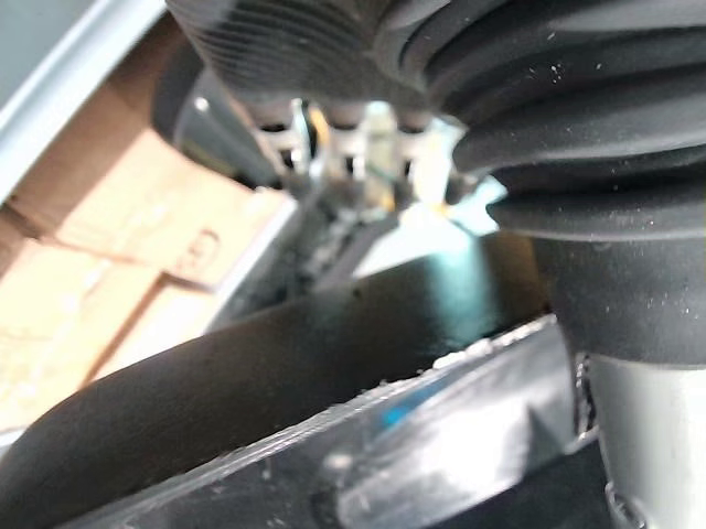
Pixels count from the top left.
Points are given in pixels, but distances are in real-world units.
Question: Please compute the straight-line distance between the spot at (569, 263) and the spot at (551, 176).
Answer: around 0.7 inches

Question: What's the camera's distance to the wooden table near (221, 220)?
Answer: No wooden table in view, so I can't say.

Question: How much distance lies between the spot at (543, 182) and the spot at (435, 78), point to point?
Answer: around 1.2 inches

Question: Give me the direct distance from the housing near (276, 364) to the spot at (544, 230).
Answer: around 3.2 inches

